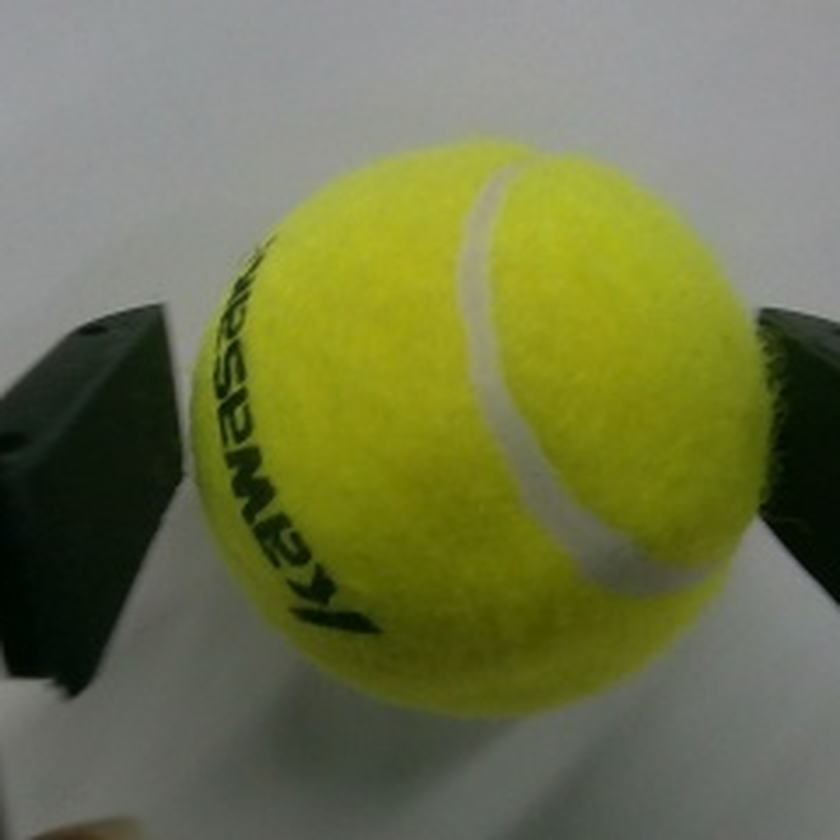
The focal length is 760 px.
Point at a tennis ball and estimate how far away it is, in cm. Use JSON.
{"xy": [484, 393], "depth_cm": 5.9}
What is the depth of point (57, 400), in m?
0.077
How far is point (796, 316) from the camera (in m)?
0.097
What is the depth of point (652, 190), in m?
0.133
